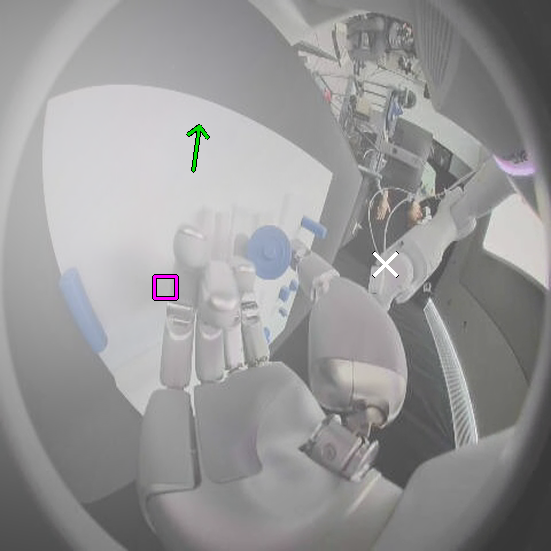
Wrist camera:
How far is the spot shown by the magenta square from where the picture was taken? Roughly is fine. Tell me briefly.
Roughly 12 centimeters from the viewpoint.
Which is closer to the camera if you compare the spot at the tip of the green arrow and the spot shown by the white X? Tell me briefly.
The spot at the tip of the green arrow is closer.
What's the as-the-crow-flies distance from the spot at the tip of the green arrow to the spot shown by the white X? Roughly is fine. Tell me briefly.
I get 41 centimeters.
